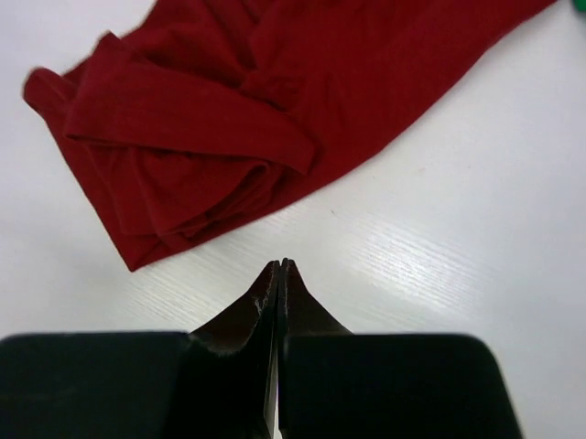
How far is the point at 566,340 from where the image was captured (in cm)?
25.5

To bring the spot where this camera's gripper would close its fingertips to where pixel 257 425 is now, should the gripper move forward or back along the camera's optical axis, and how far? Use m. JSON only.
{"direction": "back", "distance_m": 0.080}

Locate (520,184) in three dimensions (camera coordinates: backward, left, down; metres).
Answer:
(-0.262, -0.165, -0.028)

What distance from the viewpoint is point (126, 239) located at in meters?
0.274

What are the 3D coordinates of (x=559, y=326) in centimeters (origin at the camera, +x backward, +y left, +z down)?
(-25.6, -19.0, 7.5)

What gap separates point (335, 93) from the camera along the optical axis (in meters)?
0.261

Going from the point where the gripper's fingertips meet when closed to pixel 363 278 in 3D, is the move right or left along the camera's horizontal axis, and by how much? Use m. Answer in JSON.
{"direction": "right", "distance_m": 0.056}

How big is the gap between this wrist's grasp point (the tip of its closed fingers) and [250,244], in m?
0.137

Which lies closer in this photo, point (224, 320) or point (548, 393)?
point (224, 320)

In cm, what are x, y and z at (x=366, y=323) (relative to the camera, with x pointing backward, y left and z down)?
(-27.1, -5.4, 7.6)

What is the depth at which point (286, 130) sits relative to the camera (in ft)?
0.821

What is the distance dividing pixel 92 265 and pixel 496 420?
0.326m

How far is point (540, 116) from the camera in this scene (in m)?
0.262

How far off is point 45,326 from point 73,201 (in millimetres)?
108

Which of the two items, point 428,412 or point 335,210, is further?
point 335,210

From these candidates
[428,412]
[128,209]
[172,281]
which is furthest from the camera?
[172,281]

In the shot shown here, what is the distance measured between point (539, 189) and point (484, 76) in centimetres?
9.3

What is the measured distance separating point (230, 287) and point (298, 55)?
181 mm

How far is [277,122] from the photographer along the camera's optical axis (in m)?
0.250

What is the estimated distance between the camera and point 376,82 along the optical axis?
257mm

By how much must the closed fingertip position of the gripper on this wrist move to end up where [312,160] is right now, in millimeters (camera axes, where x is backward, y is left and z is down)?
(-114, -18, -64)

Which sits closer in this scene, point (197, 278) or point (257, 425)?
point (257, 425)

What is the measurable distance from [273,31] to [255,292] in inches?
8.63

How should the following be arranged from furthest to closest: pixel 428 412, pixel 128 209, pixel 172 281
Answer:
pixel 172 281
pixel 128 209
pixel 428 412

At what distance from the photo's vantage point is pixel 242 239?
28.3 centimetres

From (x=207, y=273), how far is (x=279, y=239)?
6.4cm

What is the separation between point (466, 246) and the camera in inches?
10.42
